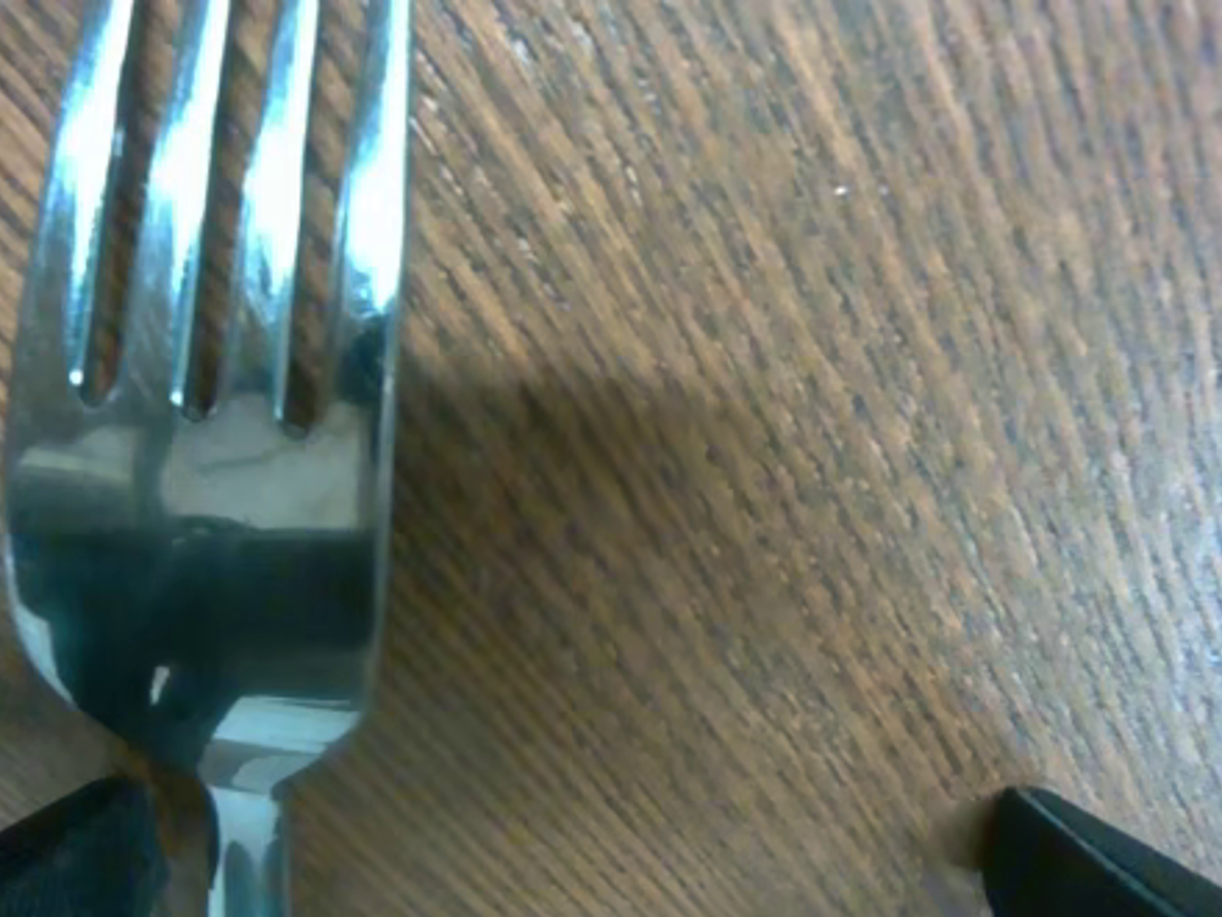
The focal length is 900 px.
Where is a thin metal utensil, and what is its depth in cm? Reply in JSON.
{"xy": [193, 526], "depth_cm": 7.0}
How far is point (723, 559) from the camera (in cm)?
8.0
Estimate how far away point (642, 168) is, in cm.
6.5
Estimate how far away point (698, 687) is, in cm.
8.6
